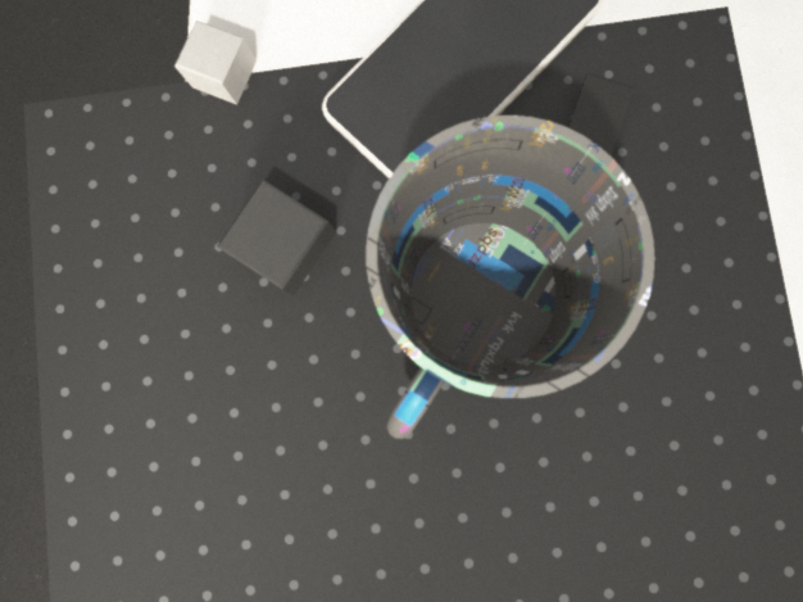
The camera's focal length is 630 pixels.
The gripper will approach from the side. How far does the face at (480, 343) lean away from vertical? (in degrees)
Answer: 90
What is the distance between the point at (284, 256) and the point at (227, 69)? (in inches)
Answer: 4
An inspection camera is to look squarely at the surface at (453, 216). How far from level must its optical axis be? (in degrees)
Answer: 8
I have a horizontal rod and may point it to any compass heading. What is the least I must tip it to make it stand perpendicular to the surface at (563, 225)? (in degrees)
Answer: 5
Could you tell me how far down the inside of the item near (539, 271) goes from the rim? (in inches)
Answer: 4
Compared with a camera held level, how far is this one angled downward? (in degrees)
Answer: 83
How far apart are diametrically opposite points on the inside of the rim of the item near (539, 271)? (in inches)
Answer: 3
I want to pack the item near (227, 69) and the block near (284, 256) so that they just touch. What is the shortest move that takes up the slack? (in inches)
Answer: 2
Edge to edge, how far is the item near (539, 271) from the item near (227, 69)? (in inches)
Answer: 5
